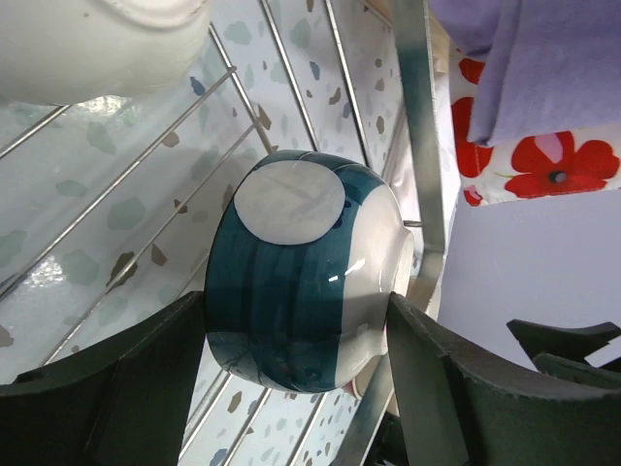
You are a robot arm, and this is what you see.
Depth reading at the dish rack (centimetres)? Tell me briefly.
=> The dish rack lies at roughly 15.5 cm from the camera.
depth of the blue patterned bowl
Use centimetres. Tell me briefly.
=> The blue patterned bowl has a depth from the camera of 11.7 cm.
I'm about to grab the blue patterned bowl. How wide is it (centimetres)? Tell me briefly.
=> To grasp the blue patterned bowl, the gripper must open about 6.2 cm.
